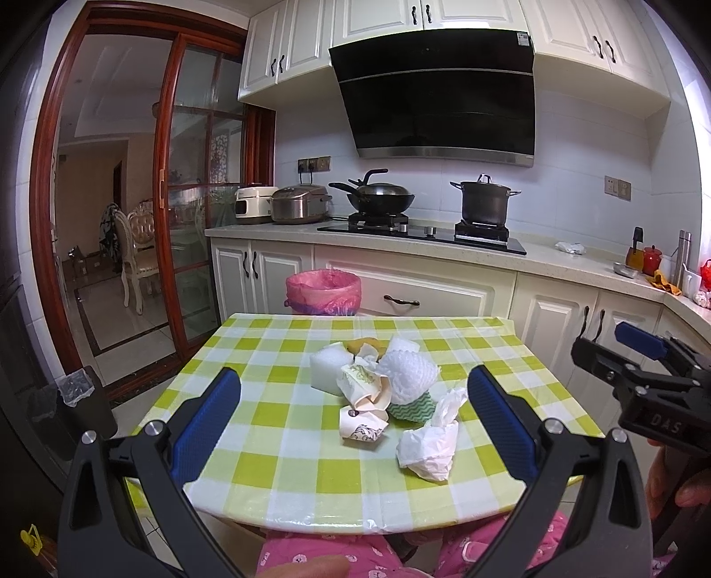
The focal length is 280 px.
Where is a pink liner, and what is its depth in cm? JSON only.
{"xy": [323, 291], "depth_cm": 78.4}
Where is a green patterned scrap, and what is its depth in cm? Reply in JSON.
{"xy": [411, 409], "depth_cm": 37.6}
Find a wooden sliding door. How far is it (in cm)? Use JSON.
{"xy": [169, 214], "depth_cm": 124.9}
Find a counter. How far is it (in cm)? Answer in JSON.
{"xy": [556, 262], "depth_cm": 65.5}
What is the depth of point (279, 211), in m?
1.364
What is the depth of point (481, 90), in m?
0.815
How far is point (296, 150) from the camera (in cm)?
163.6
